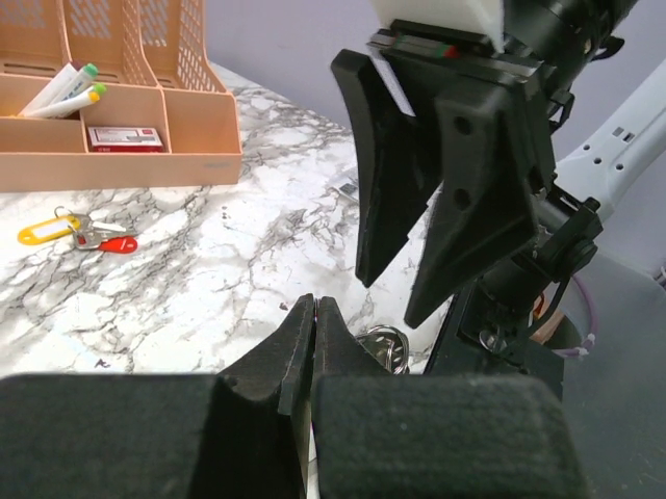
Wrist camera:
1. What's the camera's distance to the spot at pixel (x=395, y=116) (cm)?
18.9cm
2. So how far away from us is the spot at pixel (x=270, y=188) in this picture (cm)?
52.4cm
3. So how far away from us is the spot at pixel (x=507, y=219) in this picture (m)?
0.184m
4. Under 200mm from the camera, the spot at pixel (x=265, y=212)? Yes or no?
no
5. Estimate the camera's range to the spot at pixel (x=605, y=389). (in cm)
41.8cm
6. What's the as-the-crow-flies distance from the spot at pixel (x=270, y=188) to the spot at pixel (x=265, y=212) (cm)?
5.5cm
